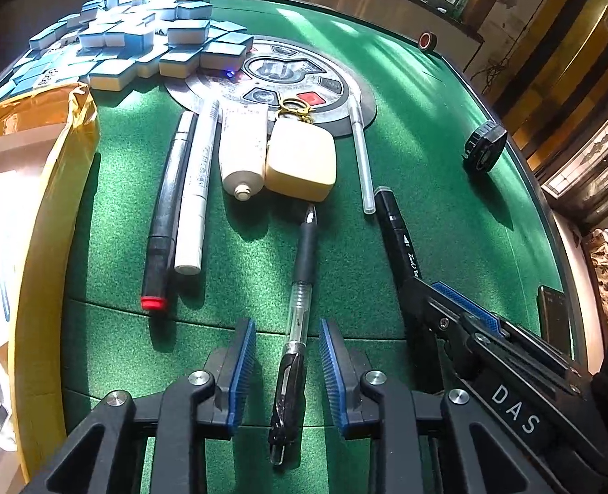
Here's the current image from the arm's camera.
[request] What's the depth to the spot at x=342, y=254?
A) 4.4 cm
B) 33.3 cm
C) 17.0 cm
D) 8.7 cm
[reply] C
[request] Quick one: depth of the spot at x=340, y=394?
A) 7.2 cm
B) 4.1 cm
[reply] A
[request] In terms of distance to the camera, which is greater: the spot at x=369, y=399 or the spot at x=137, y=124?
A) the spot at x=369, y=399
B) the spot at x=137, y=124
[reply] B
